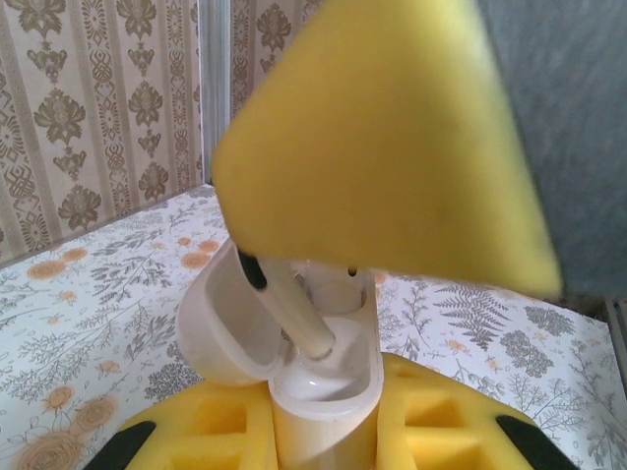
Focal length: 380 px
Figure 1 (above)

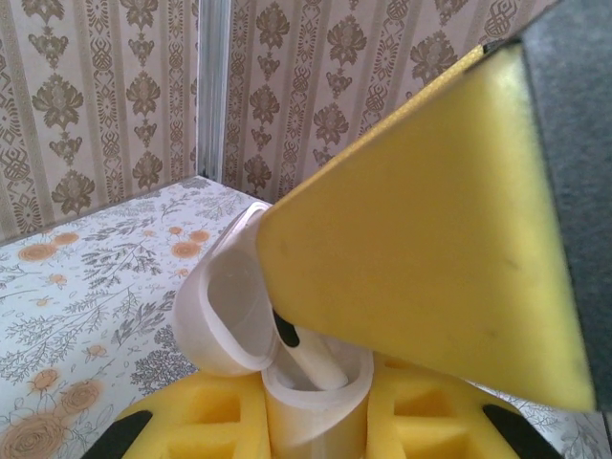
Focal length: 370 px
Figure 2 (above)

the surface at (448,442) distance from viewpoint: 6 centimeters
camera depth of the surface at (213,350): 7 centimeters
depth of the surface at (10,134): 47 centimeters
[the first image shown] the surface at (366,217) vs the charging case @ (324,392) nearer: the surface at (366,217)
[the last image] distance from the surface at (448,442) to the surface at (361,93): 61 centimeters
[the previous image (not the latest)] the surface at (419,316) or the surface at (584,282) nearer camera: the surface at (584,282)
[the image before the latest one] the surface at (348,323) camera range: 8 centimeters
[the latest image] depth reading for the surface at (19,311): 39 centimeters
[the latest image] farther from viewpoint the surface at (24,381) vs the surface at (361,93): the surface at (361,93)
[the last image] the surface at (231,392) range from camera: 7 centimeters
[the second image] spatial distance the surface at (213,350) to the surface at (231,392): 1 centimeter
